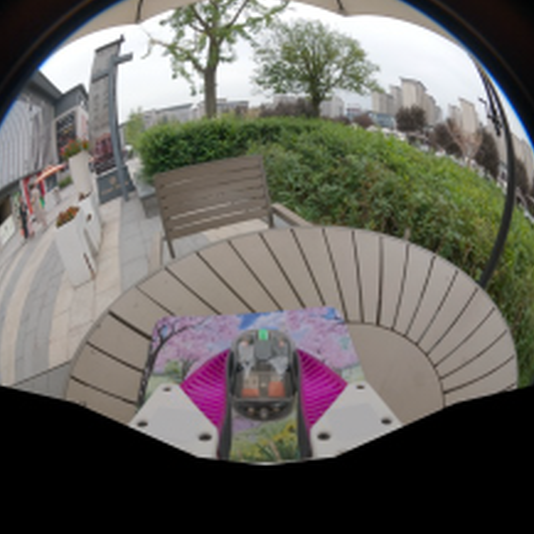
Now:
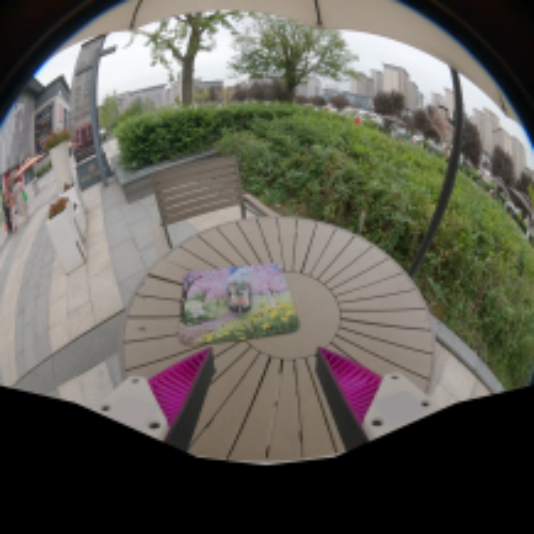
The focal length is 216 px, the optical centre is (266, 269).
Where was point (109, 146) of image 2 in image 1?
[134, 162]
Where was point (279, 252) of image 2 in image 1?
[334, 284]
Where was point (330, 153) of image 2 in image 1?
[367, 164]
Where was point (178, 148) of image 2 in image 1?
[201, 162]
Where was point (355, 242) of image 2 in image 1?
[438, 265]
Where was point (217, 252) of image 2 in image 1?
[223, 281]
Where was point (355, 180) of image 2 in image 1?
[397, 193]
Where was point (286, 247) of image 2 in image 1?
[345, 274]
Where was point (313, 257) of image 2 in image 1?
[391, 292]
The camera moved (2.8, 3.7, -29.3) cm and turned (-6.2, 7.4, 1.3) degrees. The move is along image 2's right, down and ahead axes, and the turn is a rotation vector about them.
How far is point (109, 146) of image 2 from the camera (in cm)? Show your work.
Match in image 1: (134, 162)
Lens distortion: too large to triangulate
Depth ≈ 386.2 cm
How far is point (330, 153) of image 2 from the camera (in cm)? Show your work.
Match in image 1: (367, 164)
Lens distortion: too large to triangulate
Depth ≈ 195.5 cm
